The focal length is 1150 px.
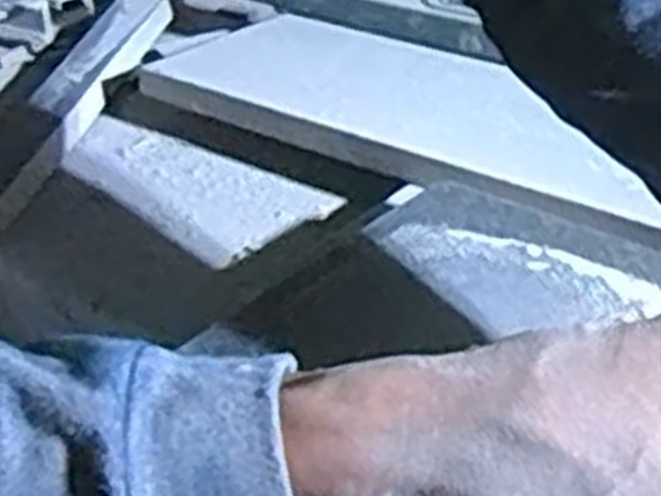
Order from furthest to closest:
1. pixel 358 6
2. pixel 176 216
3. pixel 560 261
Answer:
pixel 358 6
pixel 176 216
pixel 560 261

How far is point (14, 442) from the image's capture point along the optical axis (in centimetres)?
28.1

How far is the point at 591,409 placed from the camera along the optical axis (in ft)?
0.863

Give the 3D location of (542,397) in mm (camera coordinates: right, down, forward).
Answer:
(49, 34, 265)

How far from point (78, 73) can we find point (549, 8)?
0.479m

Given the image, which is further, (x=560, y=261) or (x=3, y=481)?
(x=560, y=261)

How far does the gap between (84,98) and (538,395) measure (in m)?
0.543

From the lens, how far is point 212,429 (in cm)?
27.6

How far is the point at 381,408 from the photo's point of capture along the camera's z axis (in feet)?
0.890

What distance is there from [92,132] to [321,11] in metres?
0.176

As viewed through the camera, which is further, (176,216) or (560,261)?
(176,216)

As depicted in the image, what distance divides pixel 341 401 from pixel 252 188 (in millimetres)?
402

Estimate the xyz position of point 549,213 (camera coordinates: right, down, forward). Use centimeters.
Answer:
(10.2, -1.6, 53.0)

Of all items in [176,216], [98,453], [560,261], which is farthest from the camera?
[176,216]

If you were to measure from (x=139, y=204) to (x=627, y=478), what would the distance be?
435 mm

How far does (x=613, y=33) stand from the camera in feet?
1.139

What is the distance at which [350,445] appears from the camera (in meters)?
0.270

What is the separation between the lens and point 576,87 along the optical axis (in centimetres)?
36.8

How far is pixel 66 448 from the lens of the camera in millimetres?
279

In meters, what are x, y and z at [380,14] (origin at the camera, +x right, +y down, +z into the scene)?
(0.033, -0.156, 0.756)

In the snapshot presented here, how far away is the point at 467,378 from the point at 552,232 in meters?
0.254

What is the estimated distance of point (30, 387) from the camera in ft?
0.931

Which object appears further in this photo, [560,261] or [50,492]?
[560,261]
